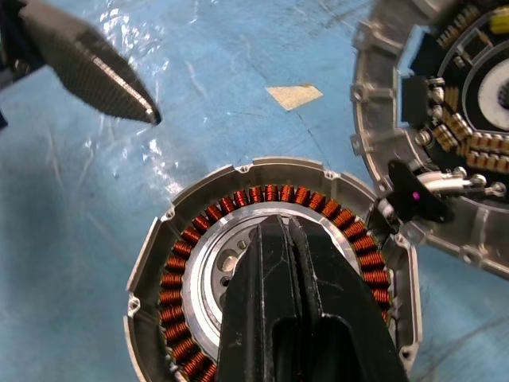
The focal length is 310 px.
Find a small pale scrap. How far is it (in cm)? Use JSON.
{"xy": [290, 97], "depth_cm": 19.0}
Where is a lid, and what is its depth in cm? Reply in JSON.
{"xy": [451, 126], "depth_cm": 8.3}
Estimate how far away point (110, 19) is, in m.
0.297
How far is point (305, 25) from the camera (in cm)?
23.0
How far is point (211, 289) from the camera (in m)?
0.105
